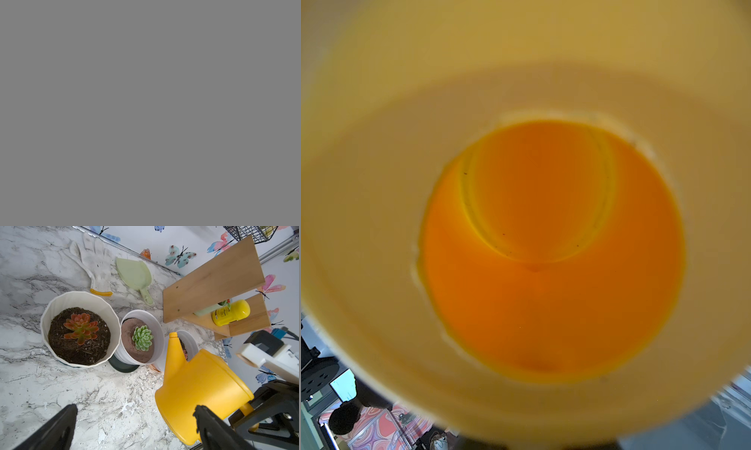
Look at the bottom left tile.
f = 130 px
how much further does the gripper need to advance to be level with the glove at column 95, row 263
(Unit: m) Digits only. 0.412
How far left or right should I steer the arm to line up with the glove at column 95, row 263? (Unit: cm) left: 13.2
